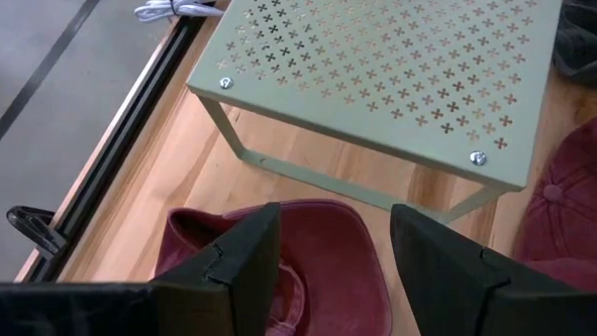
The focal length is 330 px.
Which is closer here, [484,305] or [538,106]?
[484,305]

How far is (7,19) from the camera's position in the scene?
1.65 meters

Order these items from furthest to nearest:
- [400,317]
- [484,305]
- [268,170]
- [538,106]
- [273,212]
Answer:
[268,170] > [400,317] > [538,106] > [273,212] > [484,305]

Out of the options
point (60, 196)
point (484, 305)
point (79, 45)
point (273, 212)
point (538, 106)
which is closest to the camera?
point (484, 305)

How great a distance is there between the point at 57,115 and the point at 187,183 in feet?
4.67

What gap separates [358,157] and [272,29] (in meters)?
0.17

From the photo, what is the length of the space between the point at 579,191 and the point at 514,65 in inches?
7.53

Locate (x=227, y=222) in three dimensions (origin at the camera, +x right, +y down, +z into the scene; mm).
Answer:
(-63, 49, 295)

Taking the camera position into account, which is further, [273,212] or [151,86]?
[151,86]

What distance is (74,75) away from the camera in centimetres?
148.8

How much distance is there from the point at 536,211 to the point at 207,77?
0.33 m

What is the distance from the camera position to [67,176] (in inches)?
52.02

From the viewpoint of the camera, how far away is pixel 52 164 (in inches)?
53.09

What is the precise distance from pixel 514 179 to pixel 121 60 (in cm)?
166.9

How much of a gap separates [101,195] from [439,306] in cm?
39.0

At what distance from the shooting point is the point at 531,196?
32.4cm

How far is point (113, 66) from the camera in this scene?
1.48 m

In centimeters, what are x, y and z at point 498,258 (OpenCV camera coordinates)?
(4.2, 1.9, 6.8)

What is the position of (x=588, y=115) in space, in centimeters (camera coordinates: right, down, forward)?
(31.5, -5.7, 34.3)

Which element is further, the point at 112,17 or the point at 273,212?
the point at 112,17

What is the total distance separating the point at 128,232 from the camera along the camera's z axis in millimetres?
355

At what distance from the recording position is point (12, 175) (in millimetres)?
1354

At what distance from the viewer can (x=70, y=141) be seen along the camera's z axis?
137.5cm
